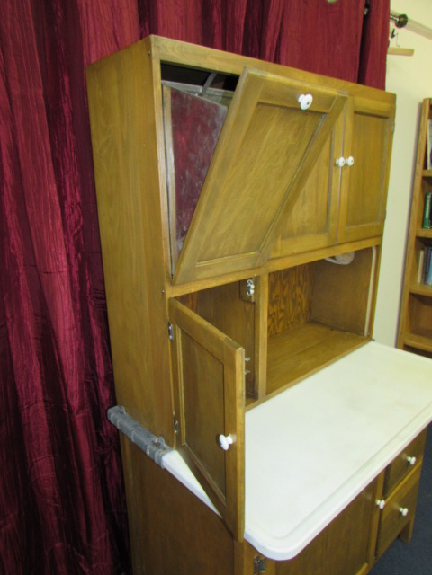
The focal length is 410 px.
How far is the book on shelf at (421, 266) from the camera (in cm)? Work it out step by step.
Endpoints: (422, 249), (419, 283)
True size ~ 21.5 cm
Size in pixels = sqrt((422 - 419)**2 + (283 - 249)**2) = 34 px
Depth = focal length * true size / size in pixels = 410 * 21.5 / 34 = 259.3 cm
